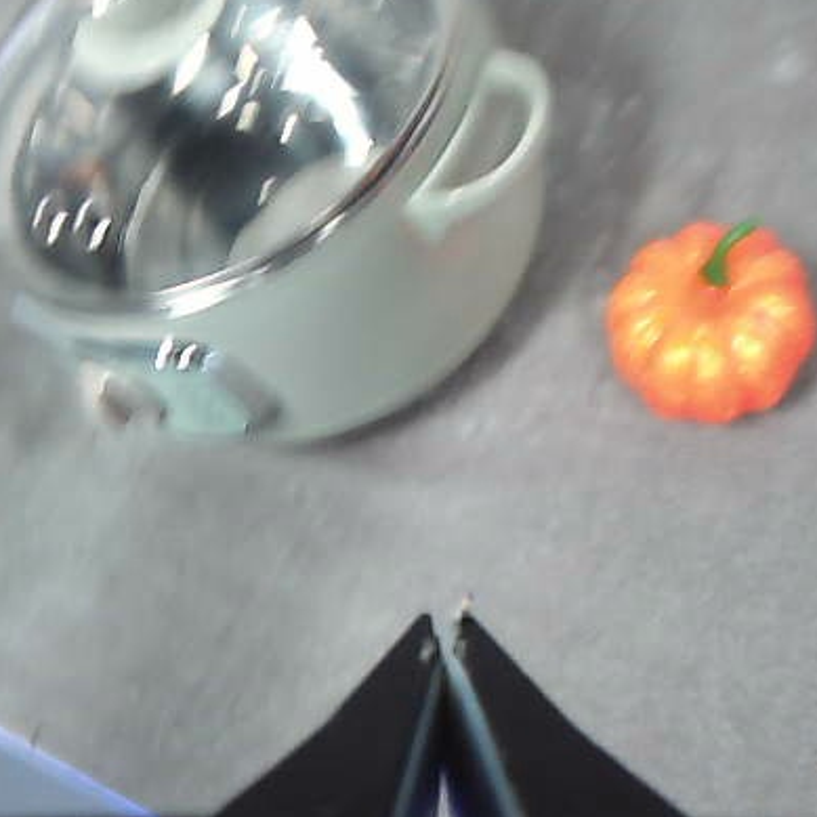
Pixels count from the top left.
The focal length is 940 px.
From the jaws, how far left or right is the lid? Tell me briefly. About 13.5cm left, I think.
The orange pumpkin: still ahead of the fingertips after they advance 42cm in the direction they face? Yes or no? No
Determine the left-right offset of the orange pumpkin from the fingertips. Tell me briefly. For the orange pumpkin: 10.3cm right.
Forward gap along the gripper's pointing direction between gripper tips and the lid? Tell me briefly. Close to 41.1cm.
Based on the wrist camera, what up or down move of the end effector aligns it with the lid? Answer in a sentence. Moving 6.0cm up aligns it.
